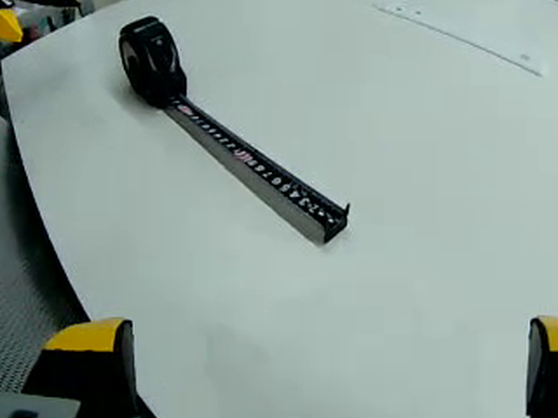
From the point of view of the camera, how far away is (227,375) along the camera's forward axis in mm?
206

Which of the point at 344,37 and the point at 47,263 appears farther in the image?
the point at 344,37

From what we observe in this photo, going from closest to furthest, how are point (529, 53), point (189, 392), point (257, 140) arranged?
point (189, 392) < point (257, 140) < point (529, 53)

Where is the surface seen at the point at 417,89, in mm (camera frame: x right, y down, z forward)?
(157, -134, 382)

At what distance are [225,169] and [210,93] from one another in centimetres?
12.4

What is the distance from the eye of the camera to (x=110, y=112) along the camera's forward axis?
1.236 feet

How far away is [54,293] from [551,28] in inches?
35.65

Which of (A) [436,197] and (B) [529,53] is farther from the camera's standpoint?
(B) [529,53]

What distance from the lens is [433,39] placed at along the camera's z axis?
1.550 feet

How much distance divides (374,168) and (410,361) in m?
0.17

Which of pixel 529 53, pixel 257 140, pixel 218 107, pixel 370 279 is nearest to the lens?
pixel 370 279

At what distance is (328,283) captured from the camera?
24.2cm

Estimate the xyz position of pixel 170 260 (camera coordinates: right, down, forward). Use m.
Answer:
(-0.079, 0.038, 0.258)

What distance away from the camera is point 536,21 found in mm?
555

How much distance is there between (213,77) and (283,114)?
112 millimetres

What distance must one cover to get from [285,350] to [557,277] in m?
0.21

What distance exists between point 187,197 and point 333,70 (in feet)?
0.78

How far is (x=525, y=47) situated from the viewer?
1.529 feet

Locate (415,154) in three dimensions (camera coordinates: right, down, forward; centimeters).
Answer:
(12.4, -4.8, 31.5)

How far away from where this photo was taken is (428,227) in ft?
0.87

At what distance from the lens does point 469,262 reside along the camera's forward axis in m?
0.24

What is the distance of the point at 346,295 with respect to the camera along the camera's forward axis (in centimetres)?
23.5

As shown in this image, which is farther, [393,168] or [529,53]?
[529,53]
